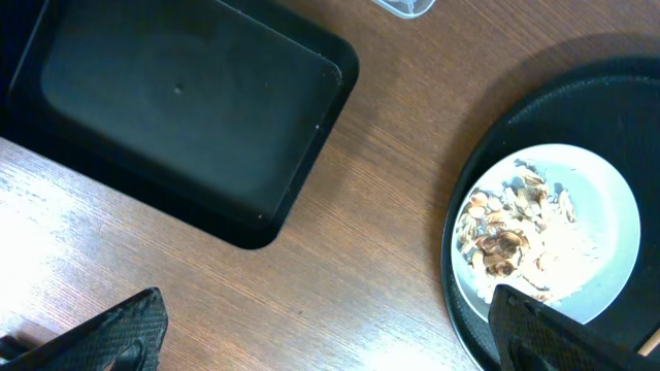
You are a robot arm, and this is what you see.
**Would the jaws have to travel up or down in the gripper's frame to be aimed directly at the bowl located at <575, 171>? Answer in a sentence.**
In the tool frame, pointing straight at the bowl located at <575, 171> requires the gripper to move down.

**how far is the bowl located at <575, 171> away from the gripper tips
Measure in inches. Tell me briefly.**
About 12.9 in straight-line.

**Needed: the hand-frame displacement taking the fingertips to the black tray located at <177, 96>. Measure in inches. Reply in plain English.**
5.3 in to the left, 0.6 in up and 8.9 in forward, relative to the hand.

